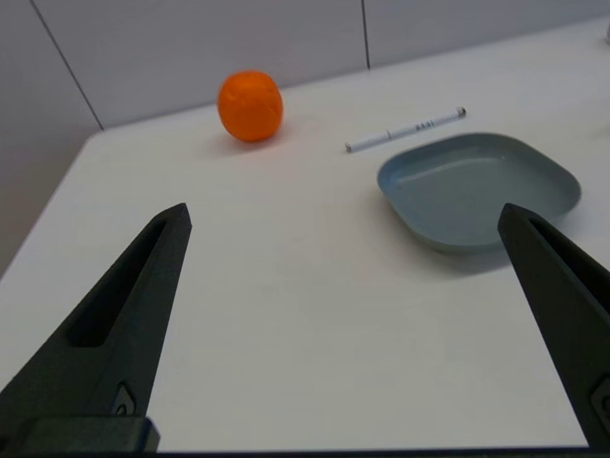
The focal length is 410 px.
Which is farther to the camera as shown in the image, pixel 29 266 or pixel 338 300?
pixel 29 266

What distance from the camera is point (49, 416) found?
6.2 cm

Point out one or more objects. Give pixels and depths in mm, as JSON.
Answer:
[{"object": "pen", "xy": [405, 130], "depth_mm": 431}]

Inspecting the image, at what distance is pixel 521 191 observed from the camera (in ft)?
1.05

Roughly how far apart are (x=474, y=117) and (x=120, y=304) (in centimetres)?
43.3

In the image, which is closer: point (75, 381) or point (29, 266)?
point (75, 381)

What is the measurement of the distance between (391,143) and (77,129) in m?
0.46

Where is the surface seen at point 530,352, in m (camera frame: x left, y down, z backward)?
(-0.127, 0.069, -0.224)

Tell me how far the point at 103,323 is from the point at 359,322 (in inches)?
7.85

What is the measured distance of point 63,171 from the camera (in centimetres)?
63.3

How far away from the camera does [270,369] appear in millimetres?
250

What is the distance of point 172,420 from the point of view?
0.780ft

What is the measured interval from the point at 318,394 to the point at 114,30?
51.8 cm

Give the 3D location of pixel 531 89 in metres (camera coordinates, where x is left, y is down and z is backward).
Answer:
(-0.259, -0.160, -0.459)

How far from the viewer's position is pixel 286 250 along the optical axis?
0.33m

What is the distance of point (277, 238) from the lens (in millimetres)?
343

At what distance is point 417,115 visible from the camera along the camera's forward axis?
1.516 ft

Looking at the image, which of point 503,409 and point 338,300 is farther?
point 338,300
